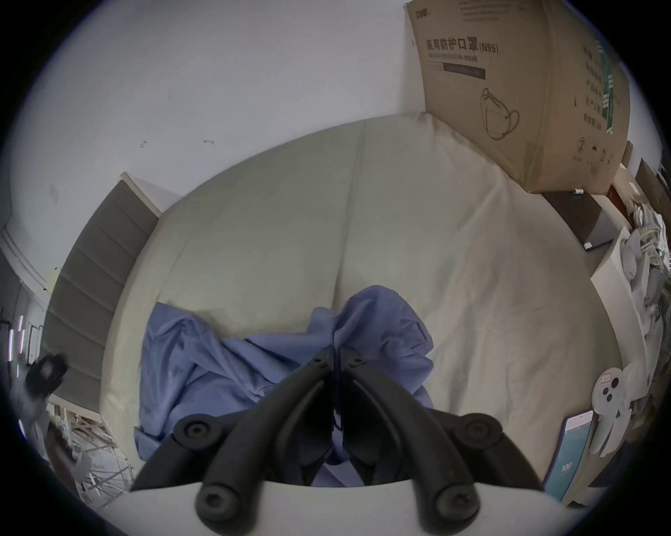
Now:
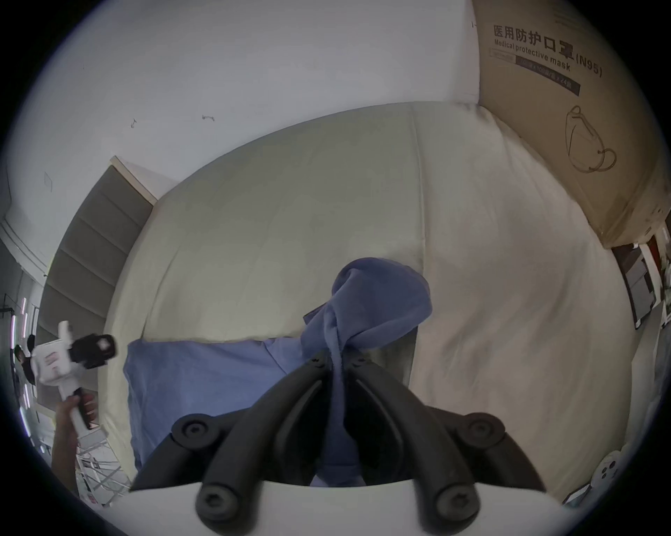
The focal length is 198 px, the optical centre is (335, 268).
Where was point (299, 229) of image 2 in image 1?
[276, 209]
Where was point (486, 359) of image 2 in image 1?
[392, 259]
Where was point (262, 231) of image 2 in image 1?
[253, 215]
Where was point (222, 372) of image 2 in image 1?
[220, 299]
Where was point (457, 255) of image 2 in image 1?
[372, 207]
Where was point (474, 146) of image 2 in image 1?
[405, 144]
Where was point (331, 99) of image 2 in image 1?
[304, 124]
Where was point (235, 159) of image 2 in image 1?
[231, 174]
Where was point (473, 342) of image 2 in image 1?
[380, 249]
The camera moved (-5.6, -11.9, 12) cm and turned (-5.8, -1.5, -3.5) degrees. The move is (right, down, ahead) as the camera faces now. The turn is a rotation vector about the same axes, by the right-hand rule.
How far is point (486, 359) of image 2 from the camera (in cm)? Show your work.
Match in image 1: (392, 259)
Lens distortion: too large to triangulate
Depth by eye ≈ 13.7 cm
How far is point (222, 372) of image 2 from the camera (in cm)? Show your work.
Match in image 1: (220, 299)
Lens distortion: too large to triangulate
Depth by eye ≈ 20.0 cm
